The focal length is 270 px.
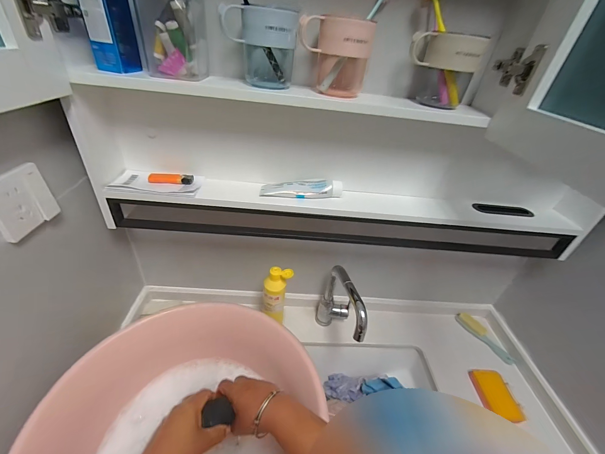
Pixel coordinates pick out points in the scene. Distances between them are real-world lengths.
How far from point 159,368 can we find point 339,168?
62.4cm

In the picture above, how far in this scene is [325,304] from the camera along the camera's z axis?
2.461ft

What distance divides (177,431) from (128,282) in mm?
447

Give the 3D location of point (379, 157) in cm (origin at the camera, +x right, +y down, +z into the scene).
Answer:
(19.0, -17.0, 68.0)

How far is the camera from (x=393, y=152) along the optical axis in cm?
64.7

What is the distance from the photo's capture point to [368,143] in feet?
2.239

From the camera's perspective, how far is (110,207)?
1.707ft

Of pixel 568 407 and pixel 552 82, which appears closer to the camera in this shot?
pixel 552 82

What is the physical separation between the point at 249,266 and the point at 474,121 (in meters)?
0.705

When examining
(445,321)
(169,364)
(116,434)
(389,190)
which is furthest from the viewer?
(445,321)

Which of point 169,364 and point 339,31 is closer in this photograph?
point 339,31

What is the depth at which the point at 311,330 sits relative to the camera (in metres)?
0.795

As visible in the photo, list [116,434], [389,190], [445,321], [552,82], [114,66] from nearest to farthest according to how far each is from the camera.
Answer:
1. [552,82]
2. [114,66]
3. [116,434]
4. [389,190]
5. [445,321]

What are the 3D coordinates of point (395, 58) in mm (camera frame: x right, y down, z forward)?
(167, -302, 493)

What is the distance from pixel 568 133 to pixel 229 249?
0.805 m

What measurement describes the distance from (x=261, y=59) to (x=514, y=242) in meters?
0.766

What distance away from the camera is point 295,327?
809 millimetres

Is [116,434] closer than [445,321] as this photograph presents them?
Yes

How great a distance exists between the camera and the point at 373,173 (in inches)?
27.85

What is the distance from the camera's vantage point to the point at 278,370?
55.4 cm

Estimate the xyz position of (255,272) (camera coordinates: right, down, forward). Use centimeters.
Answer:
(-15.5, 14.7, 89.9)

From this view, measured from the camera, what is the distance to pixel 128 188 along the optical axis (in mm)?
510

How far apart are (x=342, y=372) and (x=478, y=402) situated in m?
0.331
